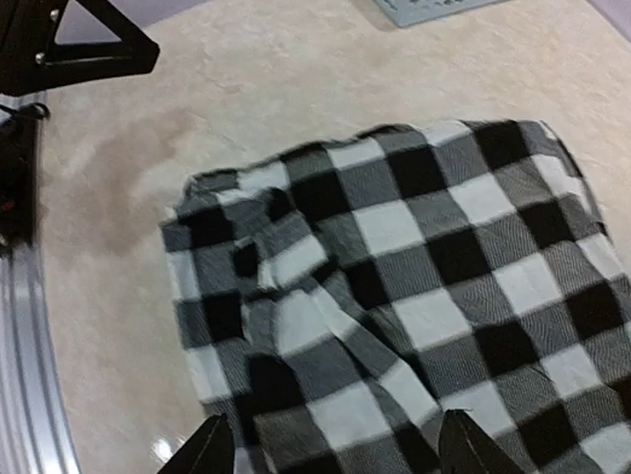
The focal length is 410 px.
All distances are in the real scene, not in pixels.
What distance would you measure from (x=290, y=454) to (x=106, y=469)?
0.525 feet

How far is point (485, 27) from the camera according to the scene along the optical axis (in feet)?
1.274

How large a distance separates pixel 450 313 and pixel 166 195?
0.257m

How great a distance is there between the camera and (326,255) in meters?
0.293

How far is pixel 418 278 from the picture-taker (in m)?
0.289

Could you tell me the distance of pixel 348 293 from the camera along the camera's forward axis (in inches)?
11.16

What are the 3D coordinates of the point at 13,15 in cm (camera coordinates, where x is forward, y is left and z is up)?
(13.1, 13.6, 9.7)

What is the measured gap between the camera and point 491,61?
369 millimetres

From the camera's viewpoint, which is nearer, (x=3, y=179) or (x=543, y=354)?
(x=543, y=354)

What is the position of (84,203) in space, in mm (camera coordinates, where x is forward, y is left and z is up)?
(363, 229, 31)

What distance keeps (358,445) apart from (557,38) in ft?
1.496

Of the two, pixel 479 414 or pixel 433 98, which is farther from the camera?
pixel 433 98

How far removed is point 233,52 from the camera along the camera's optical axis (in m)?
0.413

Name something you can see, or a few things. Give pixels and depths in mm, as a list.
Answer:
- checked shirt [427, 285]: 286 mm

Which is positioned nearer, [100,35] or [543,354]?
[543,354]

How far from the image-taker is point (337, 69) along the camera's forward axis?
383mm

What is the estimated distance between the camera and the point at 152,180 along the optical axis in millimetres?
361

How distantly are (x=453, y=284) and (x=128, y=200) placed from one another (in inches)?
11.44
